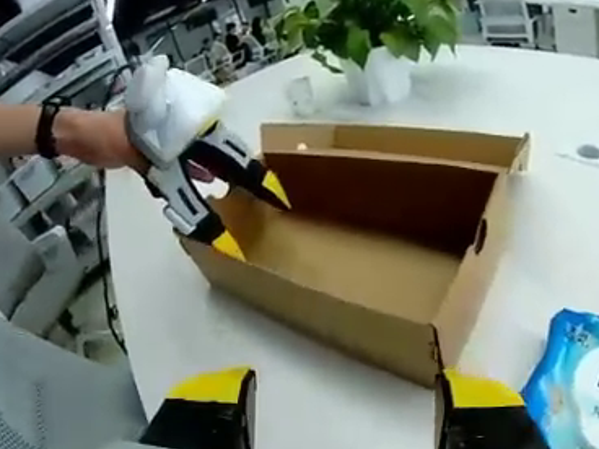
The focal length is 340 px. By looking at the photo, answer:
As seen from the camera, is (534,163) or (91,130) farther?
(534,163)

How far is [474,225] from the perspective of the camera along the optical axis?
0.284 metres

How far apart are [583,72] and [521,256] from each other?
667 millimetres

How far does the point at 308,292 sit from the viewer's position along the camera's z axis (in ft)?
0.745

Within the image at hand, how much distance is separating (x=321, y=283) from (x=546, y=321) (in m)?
0.211

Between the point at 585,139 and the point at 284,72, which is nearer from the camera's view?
the point at 585,139

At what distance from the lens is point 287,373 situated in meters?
0.270

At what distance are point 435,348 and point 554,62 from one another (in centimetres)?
89.7

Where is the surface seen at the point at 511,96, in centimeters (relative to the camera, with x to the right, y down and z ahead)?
(40.4, -24.9, 53.9)

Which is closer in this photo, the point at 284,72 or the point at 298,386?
the point at 298,386

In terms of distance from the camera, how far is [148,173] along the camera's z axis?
27.7cm

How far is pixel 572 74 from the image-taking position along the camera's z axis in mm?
556

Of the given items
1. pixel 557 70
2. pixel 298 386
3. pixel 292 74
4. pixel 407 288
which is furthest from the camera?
pixel 292 74

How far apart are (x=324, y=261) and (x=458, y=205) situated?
0.491ft

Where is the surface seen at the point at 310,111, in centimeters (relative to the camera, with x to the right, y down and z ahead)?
(2.1, -26.5, 77.8)

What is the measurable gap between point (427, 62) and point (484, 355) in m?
0.917

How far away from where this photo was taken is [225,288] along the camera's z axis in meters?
0.373

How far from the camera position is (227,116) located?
1.059m

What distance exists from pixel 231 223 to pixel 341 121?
15.04 inches

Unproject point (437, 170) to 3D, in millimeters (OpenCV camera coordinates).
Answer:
(119, -47, 279)

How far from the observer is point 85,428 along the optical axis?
0.730 feet

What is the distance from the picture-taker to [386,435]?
19.9cm

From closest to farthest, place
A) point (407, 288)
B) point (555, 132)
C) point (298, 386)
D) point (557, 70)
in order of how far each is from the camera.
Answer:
1. point (298, 386)
2. point (407, 288)
3. point (555, 132)
4. point (557, 70)
